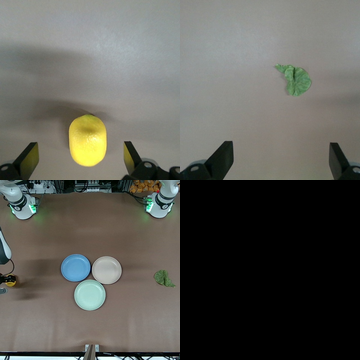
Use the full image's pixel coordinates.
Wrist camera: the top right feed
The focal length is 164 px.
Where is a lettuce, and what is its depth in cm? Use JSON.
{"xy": [296, 80], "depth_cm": 61.1}
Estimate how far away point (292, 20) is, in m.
0.580
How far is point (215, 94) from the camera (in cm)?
63.6
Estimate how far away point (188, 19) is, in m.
0.587
